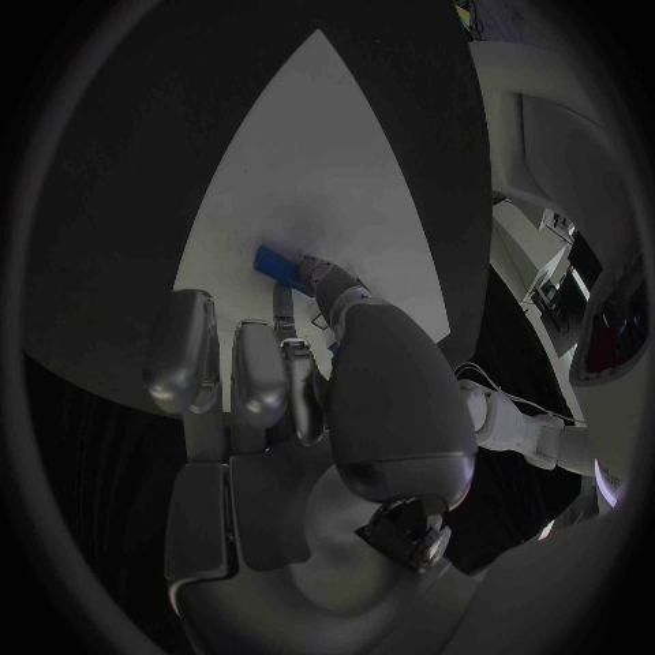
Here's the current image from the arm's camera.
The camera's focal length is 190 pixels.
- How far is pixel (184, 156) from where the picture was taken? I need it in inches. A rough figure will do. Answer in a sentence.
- In camera coordinates, pixel (184, 156) has a depth of 3 in.
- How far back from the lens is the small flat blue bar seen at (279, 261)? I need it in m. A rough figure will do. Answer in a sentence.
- From the lens, the small flat blue bar seen at (279, 261) is about 0.13 m away.
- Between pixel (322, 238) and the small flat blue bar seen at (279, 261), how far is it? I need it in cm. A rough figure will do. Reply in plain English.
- Straight-line distance, the small flat blue bar seen at (279, 261) to pixel (322, 238): 4 cm.
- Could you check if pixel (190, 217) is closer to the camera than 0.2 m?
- yes
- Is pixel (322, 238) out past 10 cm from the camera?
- yes
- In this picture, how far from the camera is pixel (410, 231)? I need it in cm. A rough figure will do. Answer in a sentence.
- In camera coordinates, pixel (410, 231) has a depth of 15 cm.
